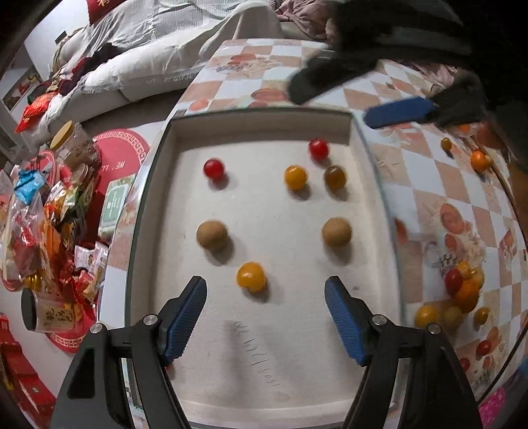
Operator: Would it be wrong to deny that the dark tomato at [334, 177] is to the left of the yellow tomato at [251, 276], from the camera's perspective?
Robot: no
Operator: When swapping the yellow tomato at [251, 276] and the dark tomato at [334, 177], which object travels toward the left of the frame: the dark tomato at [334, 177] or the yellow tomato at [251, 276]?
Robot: the dark tomato
